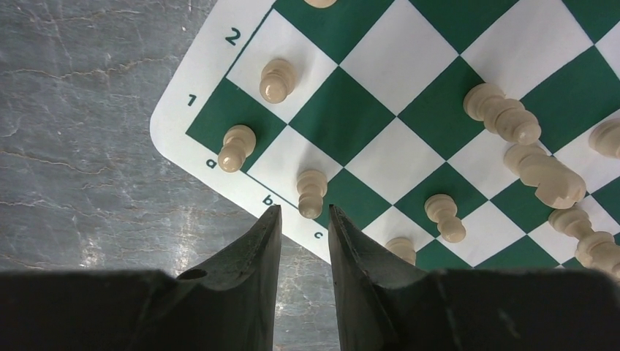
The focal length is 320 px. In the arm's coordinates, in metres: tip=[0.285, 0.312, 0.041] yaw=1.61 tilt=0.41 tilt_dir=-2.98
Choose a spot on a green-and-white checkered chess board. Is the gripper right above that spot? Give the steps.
Green-and-white checkered chess board: pixel (390, 58)
Spot straight below the gripper: (304, 211)
Gap right in the picture ≈ 0.038 m
Gap up in the picture ≈ 0.067 m
Picture right, in the arm's axes = (cos(yaw), sin(yaw)) = (cos(1.61), sin(1.61)) = (-0.039, 0.999)
Picture up, in the arm's axes = (-sin(yaw), cos(yaw)) = (-0.999, -0.039)
Move = gap right × picture right + gap up × picture up = 0.038 × (-0.039, 0.999) + 0.067 × (-0.999, -0.039) = (-0.068, 0.035) m
New position = tip + move = (0.285, 0.312) + (-0.068, 0.035) = (0.217, 0.347) m
Length of the move = √((-0.068)² + 0.035²) = 0.076 m
Lined up (within 0.02 m)? 0.076 ≥ 0.02, so no
